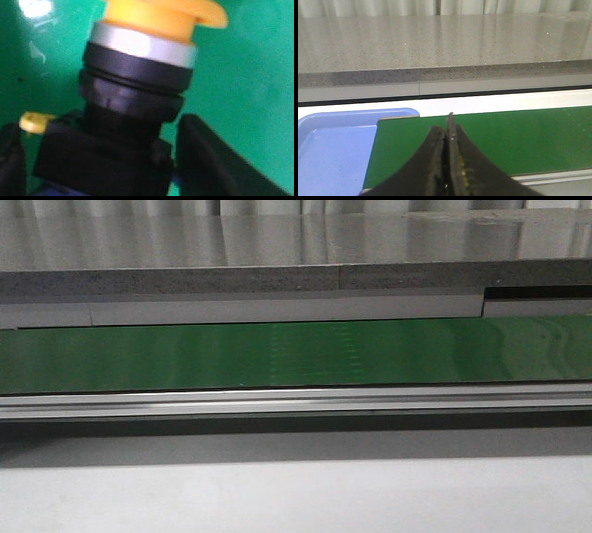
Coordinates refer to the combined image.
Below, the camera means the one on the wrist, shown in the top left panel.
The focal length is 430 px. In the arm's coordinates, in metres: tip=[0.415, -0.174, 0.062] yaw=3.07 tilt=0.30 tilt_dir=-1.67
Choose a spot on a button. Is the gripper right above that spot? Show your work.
Button: pixel (156, 11)
Where the gripper would land: (104, 153)
Offset right in the image ≈ 0.013 m
Offset up in the image ≈ 0.038 m
Image right, in the arm's axes = (cos(yaw), sin(yaw)) = (cos(3.07), sin(3.07)) = (-0.997, 0.072)
Image up, in the arm's axes = (-sin(yaw), cos(yaw)) = (-0.072, -0.997)
Move = offset right × image right + offset up × image up = 0.013 × (-0.997, 0.072) + 0.038 × (-0.072, -0.997) = (-0.016, -0.037) m
Goal = tip + move = (0.415, -0.174) + (-0.016, -0.037) = (0.399, -0.211) m
Distance to move = √((-0.016)² + (-0.037)²) = 0.040 m
Lined up (within 0.02 m)? 0.040 ≥ 0.02, so no
